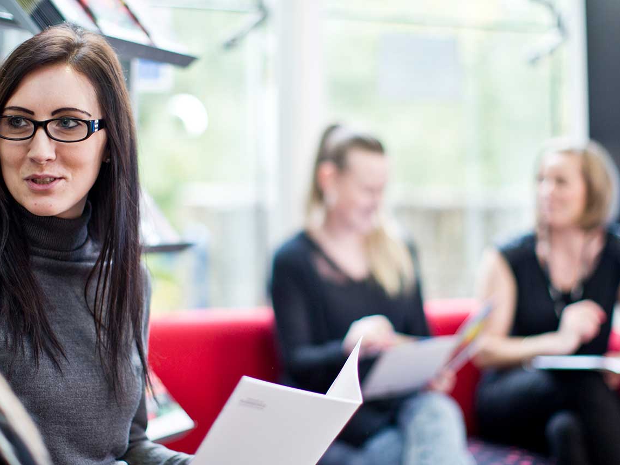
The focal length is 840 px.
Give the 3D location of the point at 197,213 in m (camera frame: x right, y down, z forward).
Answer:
(-0.45, -0.08, 3.39)

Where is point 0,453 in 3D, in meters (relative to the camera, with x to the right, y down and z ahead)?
(-0.30, 0.22, 0.83)

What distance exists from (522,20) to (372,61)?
70cm

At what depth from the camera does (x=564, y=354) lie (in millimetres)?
2468

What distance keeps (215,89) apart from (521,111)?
4.34ft

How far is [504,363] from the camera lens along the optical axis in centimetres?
252

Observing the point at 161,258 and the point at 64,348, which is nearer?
the point at 64,348

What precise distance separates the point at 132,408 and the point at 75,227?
0.99ft

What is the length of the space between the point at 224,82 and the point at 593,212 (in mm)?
1418

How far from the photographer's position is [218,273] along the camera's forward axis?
3372mm

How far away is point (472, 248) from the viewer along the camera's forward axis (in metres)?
3.67

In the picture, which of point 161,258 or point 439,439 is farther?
point 161,258

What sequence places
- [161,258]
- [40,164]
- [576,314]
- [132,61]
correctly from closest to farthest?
1. [40,164]
2. [132,61]
3. [576,314]
4. [161,258]

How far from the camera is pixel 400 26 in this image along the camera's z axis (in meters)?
3.31

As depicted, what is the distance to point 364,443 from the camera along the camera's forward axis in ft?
7.24

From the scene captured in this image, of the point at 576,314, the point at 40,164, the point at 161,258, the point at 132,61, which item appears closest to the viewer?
the point at 40,164

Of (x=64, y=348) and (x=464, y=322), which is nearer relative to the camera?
(x=64, y=348)

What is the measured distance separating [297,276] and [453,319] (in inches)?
26.0

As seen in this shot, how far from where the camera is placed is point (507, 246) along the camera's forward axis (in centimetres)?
263

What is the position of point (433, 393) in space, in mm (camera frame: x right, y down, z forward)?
(335, 437, 2287)

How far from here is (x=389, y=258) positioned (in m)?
2.50

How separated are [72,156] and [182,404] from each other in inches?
43.7

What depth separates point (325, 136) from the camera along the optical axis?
250 centimetres
